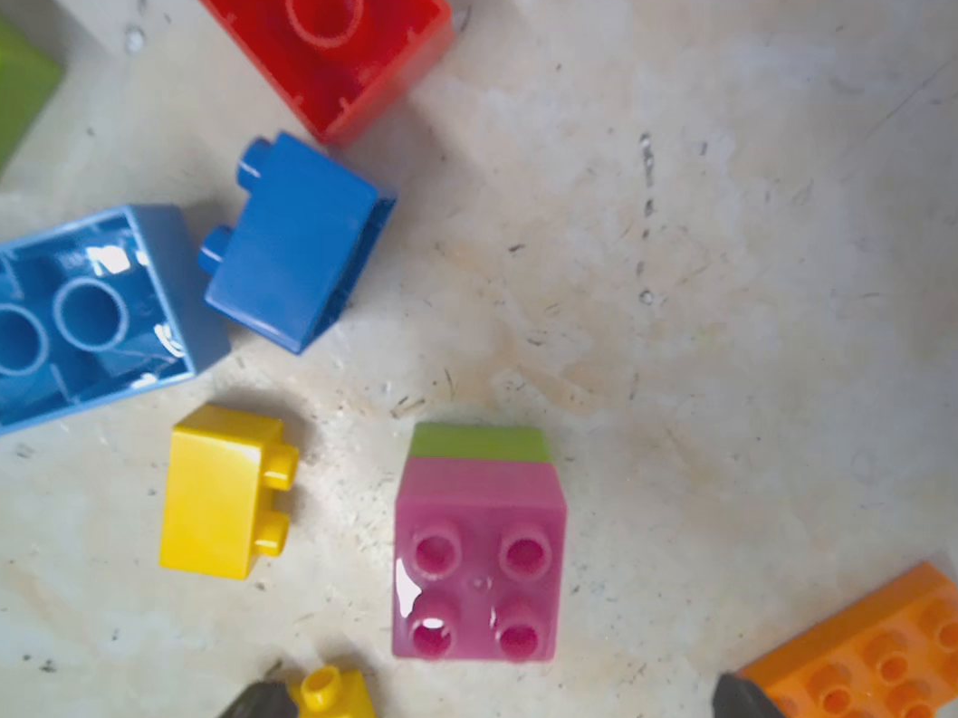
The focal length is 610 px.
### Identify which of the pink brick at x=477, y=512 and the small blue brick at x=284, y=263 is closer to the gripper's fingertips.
the pink brick

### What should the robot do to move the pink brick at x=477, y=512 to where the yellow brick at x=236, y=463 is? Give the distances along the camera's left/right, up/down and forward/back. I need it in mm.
left by 52 millimeters / up by 5 millimeters / forward by 18 millimeters

